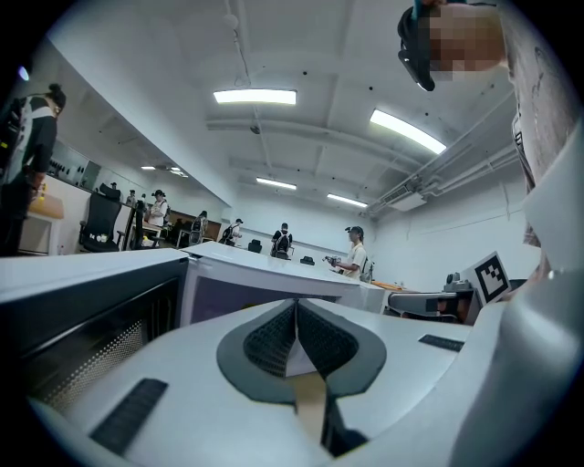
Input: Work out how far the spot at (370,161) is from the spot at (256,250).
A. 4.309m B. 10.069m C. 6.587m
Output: A
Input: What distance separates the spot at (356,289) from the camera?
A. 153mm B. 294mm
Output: B
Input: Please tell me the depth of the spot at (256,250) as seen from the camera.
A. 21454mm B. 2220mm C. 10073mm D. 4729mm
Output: D
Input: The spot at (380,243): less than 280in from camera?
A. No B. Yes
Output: B
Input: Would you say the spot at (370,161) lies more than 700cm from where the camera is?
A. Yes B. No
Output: B
